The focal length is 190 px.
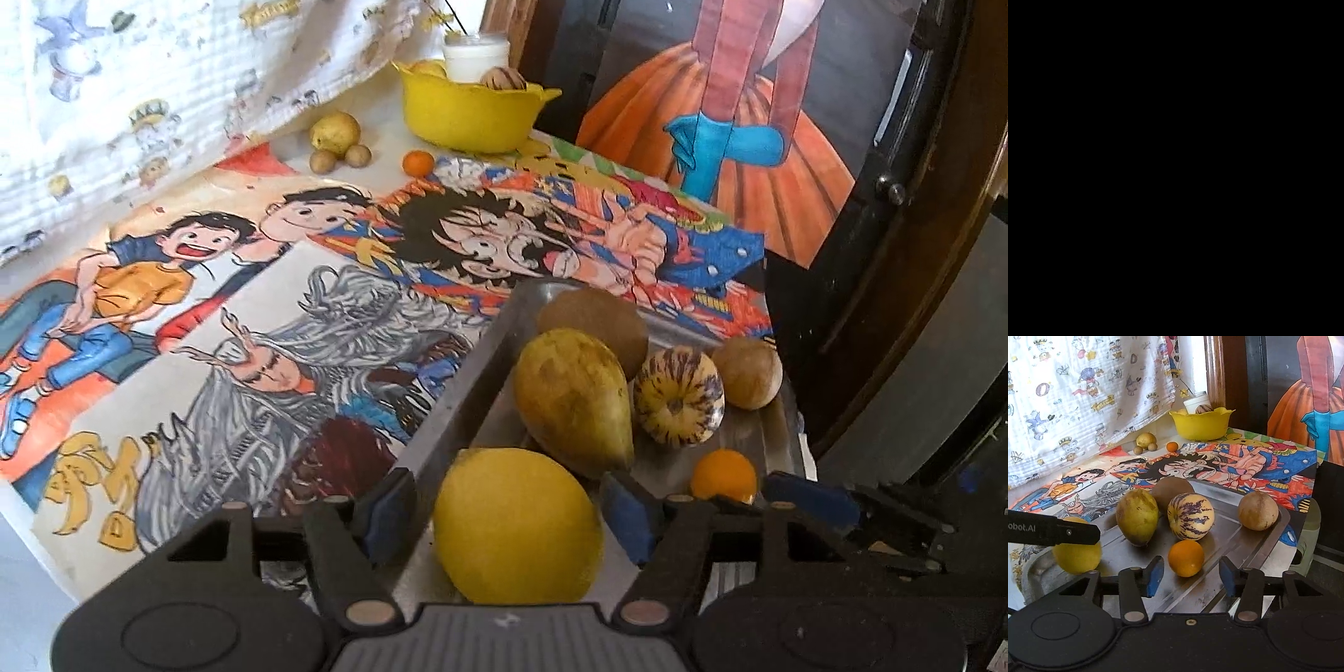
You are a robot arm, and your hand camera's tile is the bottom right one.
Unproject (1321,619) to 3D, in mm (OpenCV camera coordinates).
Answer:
(47, 37, 41)

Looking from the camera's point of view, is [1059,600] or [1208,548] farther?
[1208,548]

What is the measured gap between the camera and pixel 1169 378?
0.558m

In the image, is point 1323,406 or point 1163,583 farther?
point 1323,406

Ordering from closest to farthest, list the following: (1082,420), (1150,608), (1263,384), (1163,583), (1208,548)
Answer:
(1150,608) < (1163,583) < (1208,548) < (1082,420) < (1263,384)

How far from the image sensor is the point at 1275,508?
0.644ft

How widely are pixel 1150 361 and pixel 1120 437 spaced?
27.4cm

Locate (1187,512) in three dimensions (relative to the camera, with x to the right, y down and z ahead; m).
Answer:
(0.012, 0.009, 0.190)

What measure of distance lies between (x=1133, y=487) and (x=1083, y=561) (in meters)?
0.203

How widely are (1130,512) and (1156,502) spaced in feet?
0.158

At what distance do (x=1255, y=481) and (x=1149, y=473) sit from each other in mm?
215

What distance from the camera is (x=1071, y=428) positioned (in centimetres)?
39.4

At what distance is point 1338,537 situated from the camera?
2.396 ft

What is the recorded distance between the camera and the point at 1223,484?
1.065 feet

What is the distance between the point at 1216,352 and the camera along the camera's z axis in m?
0.544

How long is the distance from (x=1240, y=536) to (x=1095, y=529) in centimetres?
15.2

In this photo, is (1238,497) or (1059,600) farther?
(1238,497)

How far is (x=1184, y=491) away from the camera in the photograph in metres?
0.240

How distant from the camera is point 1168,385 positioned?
0.567 metres

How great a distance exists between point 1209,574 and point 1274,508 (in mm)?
103

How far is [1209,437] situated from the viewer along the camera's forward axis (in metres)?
0.570

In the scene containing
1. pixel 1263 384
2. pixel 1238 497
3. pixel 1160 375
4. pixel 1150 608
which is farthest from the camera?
pixel 1263 384

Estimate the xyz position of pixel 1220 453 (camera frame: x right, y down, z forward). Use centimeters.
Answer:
(10.6, -12.4, 44.9)
